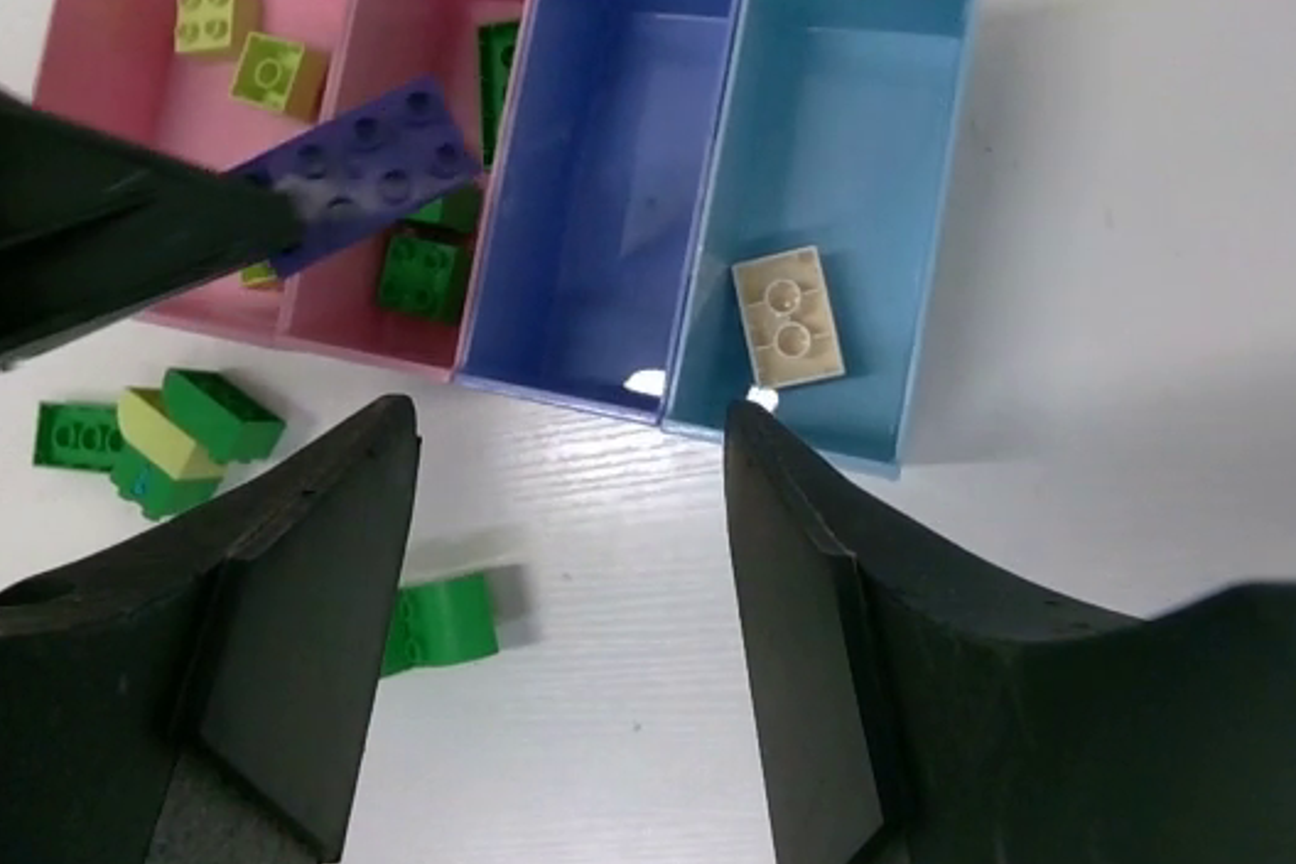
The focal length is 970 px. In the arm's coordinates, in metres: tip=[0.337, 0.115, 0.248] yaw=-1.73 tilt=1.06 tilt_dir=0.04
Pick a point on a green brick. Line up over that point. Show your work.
Green brick: pixel (224, 418)
Where the gripper would land: (791, 441)
Gap right in the picture ≈ -0.231 m
Gap up in the picture ≈ 0.008 m
Picture right, in the arm's axes = (cos(yaw), sin(yaw)) = (cos(-1.73), sin(-1.73)) = (-0.159, -0.987)
Picture up, in the arm's axes = (-sin(yaw), cos(yaw)) = (0.987, -0.159)
Move = gap right * picture right + gap up * picture up = -0.231 * (-0.159, -0.987) + 0.008 * (0.987, -0.159) = (0.045, 0.227) m
Target = tip + move = (0.337, 0.115) + (0.045, 0.227) = (0.382, 0.342) m
Length of the move = sqrt(0.045^2 + 0.227^2) = 0.231 m
Lined up before the move (within 0.02 m)? 0.231 >= 0.02, so no
